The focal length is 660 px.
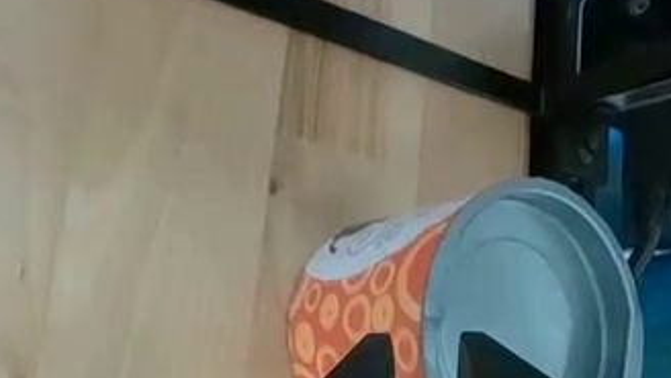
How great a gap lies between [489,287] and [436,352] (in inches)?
0.91

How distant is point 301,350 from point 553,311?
0.194 feet

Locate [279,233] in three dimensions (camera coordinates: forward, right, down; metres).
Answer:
(0.172, -0.014, 0.012)

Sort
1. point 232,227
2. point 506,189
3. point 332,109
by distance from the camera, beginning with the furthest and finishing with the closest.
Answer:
1. point 332,109
2. point 232,227
3. point 506,189

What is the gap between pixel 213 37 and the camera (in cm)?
17.4

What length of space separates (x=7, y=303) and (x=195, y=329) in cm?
4.1

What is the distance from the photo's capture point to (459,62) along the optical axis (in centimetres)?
21.7

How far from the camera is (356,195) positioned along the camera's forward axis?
0.19 meters

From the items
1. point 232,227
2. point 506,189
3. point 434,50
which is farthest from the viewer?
point 434,50

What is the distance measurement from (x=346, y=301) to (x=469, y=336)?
0.140 ft

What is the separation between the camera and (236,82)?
0.573 feet

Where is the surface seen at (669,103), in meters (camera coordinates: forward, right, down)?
(0.206, 0.105, -0.027)

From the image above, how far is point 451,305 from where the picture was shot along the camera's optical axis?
5.05 inches

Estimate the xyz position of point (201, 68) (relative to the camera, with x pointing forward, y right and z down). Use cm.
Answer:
(17.1, -3.3, -3.0)

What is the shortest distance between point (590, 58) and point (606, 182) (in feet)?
0.14

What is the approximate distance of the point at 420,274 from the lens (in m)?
0.12

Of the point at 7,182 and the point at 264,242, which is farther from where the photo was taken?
the point at 264,242

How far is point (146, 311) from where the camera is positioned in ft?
0.49

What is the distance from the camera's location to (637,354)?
143 millimetres

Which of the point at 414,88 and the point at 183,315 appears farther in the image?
the point at 414,88

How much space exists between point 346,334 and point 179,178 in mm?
57

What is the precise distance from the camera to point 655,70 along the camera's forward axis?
202 mm
